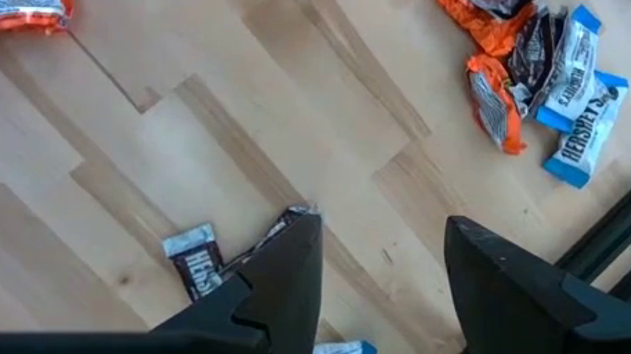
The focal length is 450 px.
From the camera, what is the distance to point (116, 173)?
294 millimetres

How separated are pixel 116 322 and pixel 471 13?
0.31 meters

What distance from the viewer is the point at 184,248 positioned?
29.5 cm

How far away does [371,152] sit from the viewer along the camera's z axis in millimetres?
313

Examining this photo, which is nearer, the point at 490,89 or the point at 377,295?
the point at 490,89

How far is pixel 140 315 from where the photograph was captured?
304 mm

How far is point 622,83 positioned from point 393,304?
0.24 m

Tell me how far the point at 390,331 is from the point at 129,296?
0.18 metres

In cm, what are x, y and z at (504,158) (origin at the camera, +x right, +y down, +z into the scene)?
(14.1, -1.4, 32.6)

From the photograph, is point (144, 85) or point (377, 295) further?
point (377, 295)

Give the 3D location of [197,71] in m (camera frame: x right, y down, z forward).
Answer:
(-0.075, -0.068, 0.293)

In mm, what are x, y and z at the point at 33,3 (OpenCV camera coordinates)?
(-156, -97, 260)

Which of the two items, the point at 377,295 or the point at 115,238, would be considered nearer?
the point at 115,238

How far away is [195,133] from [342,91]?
0.329 ft

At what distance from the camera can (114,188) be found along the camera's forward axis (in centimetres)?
29.4

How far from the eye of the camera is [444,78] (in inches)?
12.37

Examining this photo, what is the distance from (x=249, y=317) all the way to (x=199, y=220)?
9.80 inches

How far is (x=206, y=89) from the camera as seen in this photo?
0.29 m

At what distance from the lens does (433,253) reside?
326 millimetres

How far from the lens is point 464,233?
90 mm

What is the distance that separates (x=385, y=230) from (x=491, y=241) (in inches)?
9.31
